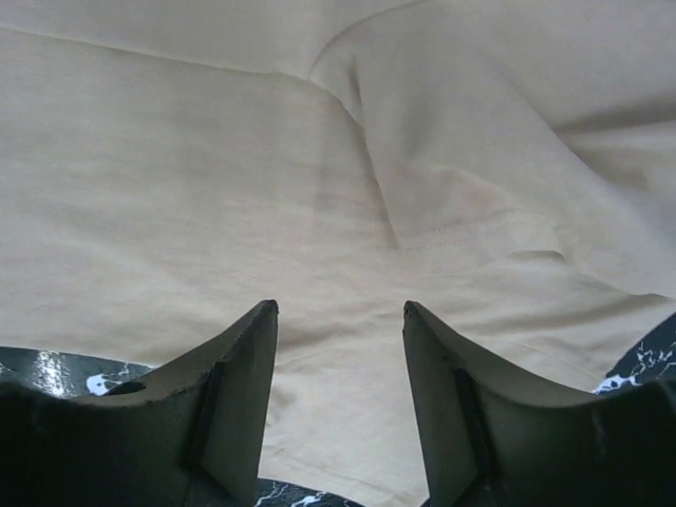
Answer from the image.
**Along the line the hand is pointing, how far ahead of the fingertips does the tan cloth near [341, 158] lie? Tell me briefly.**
2.5 in forward.

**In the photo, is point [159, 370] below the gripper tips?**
Yes.

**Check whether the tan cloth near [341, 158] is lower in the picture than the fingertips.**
No.

